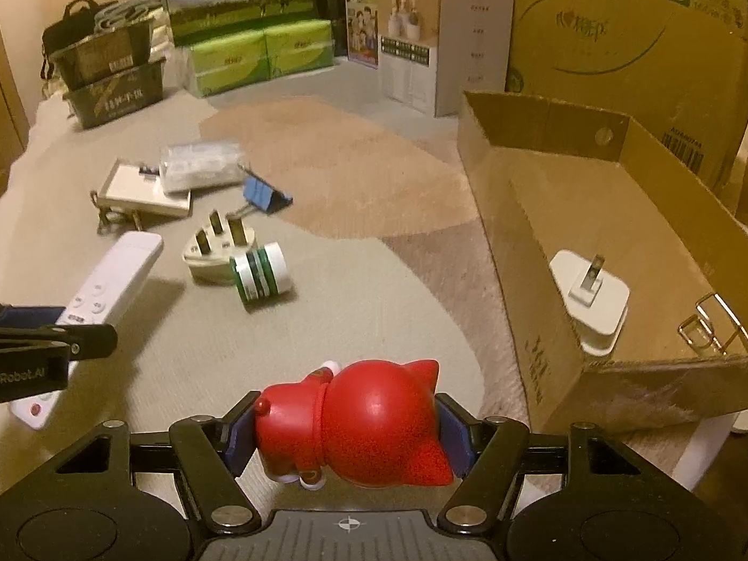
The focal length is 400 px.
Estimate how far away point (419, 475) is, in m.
0.11
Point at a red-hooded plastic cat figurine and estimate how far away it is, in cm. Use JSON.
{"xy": [365, 421], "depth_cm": 10.6}
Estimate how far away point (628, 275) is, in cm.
25.2
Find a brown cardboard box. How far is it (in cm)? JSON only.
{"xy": [615, 27], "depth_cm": 28.5}
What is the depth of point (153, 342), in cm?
23.2
